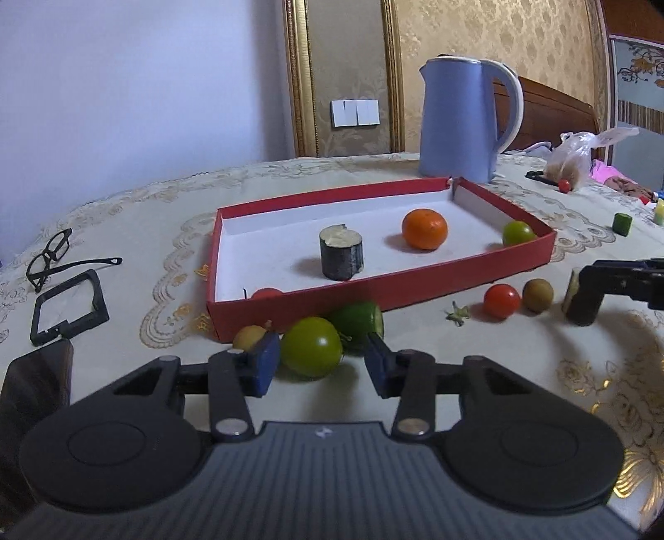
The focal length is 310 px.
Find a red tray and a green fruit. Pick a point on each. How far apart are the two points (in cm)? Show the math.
Red tray: at (264, 242), depth ≈ 32.3 cm
Green fruit: at (312, 351), depth ≈ 15.9 cm
Offset across the image ≈ 8.8 cm
Depth offset = 32.3 - 15.9 = 16.4 cm
Total distance = sqrt(offset across the image^2 + depth offset^2) = sqrt(8.8^2 + 16.4^2) = 18.6 cm
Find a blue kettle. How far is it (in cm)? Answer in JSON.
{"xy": [460, 143], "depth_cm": 46.9}
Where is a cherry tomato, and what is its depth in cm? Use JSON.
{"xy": [501, 298], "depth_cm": 19.1}
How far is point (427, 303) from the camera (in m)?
0.22
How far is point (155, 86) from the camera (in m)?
0.74
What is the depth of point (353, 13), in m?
0.78
